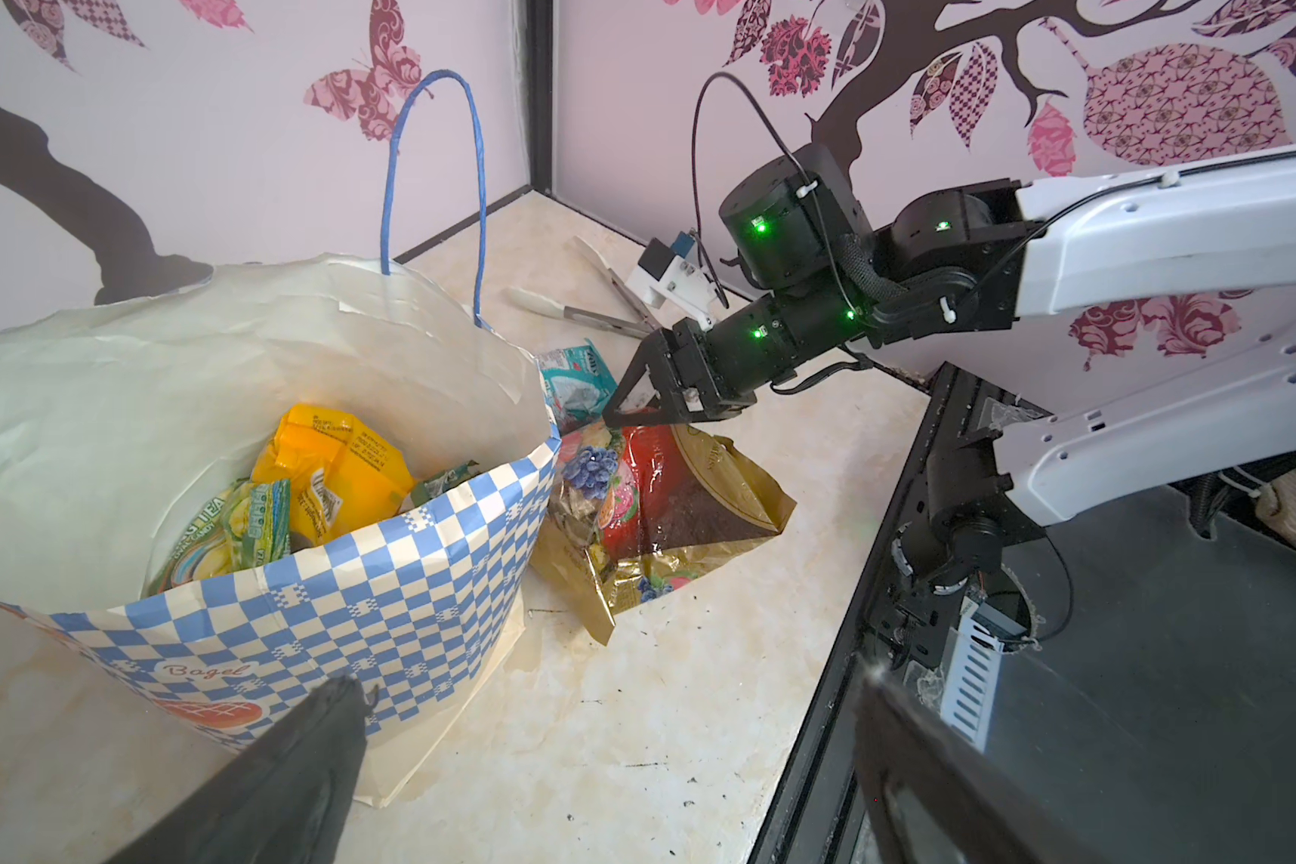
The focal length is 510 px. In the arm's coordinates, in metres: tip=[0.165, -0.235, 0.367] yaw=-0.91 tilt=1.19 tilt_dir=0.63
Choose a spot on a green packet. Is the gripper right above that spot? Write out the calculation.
Green packet: pixel (235, 538)
Going straight down, the gripper lands at: (568, 844)
Offset right in the image ≈ -0.269 m
Offset up in the image ≈ 0.172 m
Image right, in the arm's axes = (cos(yaw), sin(yaw)) = (cos(-0.91), sin(-0.91)) = (0.614, -0.790)
Image up, in the arm's axes = (-sin(yaw), cos(yaw)) = (0.790, 0.614)
Move = offset right × image right + offset up × image up = -0.269 × (0.614, -0.790) + 0.172 × (0.790, 0.614) = (-0.029, 0.318) m
Target = tip + move = (0.165, -0.235) + (-0.029, 0.318) = (0.136, 0.083) m
Distance to move = √((-0.029)² + 0.318²) = 0.319 m
Lined up (within 0.02 m)? 0.319 ≥ 0.02, so no
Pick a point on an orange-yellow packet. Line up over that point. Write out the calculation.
Orange-yellow packet: pixel (346, 471)
Going straight down, the gripper lands at: (568, 844)
Offset right in the image ≈ -0.192 m
Offset up in the image ≈ 0.219 m
Image right, in the arm's axes = (cos(yaw), sin(yaw)) = (cos(-0.91), sin(-0.91)) = (0.614, -0.790)
Image up, in the arm's axes = (-sin(yaw), cos(yaw)) = (0.790, 0.614)
Move = offset right × image right + offset up × image up = -0.192 × (0.614, -0.790) + 0.219 × (0.790, 0.614) = (0.055, 0.286) m
Target = tip + move = (0.165, -0.235) + (0.055, 0.286) = (0.220, 0.051) m
Distance to move = √(0.055² + 0.286²) = 0.291 m
Lined up before moving (within 0.02 m)? 0.291 ≥ 0.02, so no
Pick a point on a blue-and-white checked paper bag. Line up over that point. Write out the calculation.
Blue-and-white checked paper bag: pixel (38, 478)
Going straight down, the gripper lands at: (568, 844)
Offset right in the image ≈ -0.338 m
Offset up in the image ≈ 0.157 m
Image right, in the arm's axes = (cos(yaw), sin(yaw)) = (cos(-0.91), sin(-0.91)) = (0.614, -0.790)
Image up, in the arm's axes = (-sin(yaw), cos(yaw)) = (0.790, 0.614)
Move = offset right × image right + offset up × image up = -0.338 × (0.614, -0.790) + 0.157 × (0.790, 0.614) = (-0.084, 0.363) m
Target = tip + move = (0.165, -0.235) + (-0.084, 0.363) = (0.081, 0.128) m
Distance to move = √((-0.084)² + 0.363²) = 0.373 m
Lined up before moving (within 0.02 m)? 0.373 ≥ 0.02, so no
